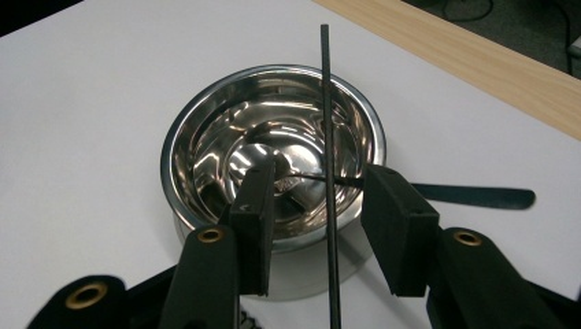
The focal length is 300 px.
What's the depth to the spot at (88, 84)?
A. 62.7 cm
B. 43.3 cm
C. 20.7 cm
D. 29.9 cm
D
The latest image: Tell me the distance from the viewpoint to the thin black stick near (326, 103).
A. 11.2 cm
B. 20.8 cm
B
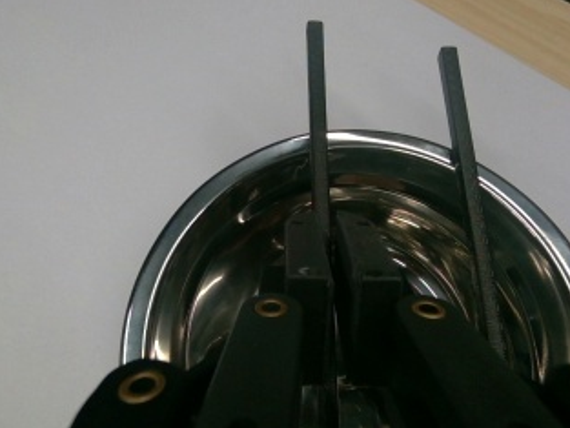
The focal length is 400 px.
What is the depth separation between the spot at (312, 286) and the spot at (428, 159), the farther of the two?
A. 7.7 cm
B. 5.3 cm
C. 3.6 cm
B
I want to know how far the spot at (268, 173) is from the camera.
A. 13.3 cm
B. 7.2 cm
A
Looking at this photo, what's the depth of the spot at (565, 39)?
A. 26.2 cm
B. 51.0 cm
A
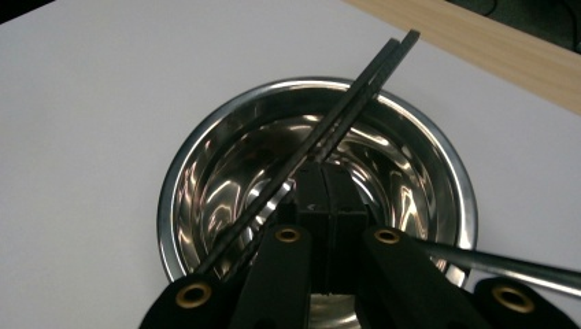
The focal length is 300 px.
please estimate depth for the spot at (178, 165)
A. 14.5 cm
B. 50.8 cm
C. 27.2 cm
A
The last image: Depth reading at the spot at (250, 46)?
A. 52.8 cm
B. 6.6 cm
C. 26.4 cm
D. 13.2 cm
C
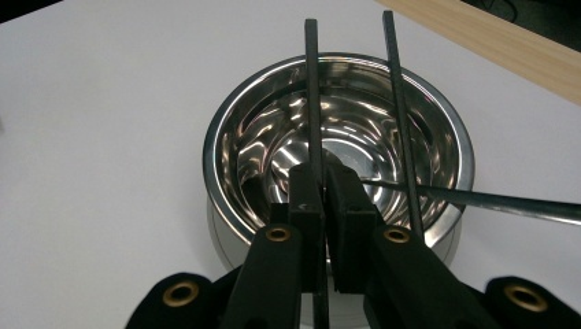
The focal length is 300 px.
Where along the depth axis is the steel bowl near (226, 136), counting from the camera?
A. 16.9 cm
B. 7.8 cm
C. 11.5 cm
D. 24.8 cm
A
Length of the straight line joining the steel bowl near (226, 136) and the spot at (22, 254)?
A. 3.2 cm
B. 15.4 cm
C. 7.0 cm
B
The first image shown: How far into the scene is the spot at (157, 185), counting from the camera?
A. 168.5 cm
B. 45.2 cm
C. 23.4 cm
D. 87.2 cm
C
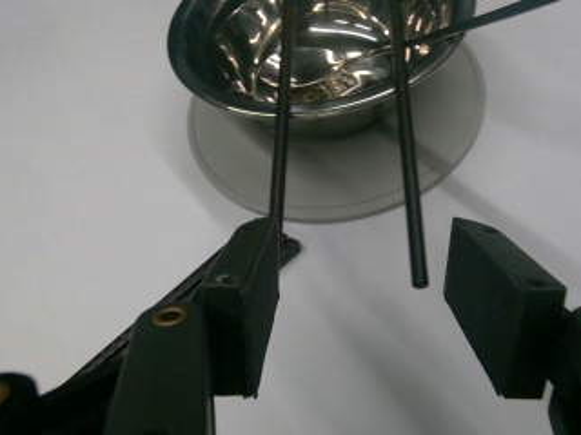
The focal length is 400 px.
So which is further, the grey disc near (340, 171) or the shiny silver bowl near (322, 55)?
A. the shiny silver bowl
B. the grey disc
A
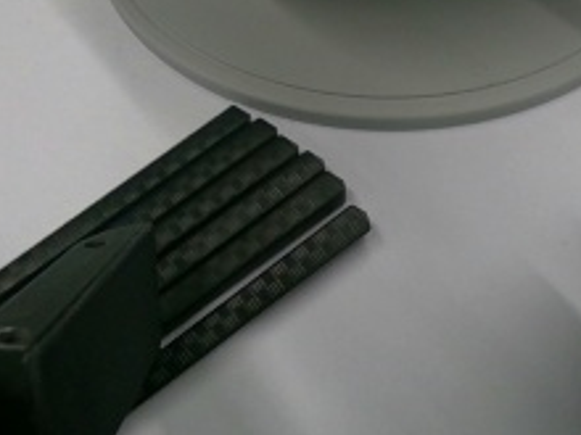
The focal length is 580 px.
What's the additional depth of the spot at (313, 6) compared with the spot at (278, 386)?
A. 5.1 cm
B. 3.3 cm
B
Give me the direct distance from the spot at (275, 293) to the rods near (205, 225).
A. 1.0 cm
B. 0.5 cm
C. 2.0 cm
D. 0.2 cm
C
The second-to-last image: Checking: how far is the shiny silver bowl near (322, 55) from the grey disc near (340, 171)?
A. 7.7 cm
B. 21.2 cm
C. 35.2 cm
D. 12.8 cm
A
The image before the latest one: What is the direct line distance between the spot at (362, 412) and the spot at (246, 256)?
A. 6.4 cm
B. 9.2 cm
B
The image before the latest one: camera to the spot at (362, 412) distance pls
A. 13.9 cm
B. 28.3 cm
A
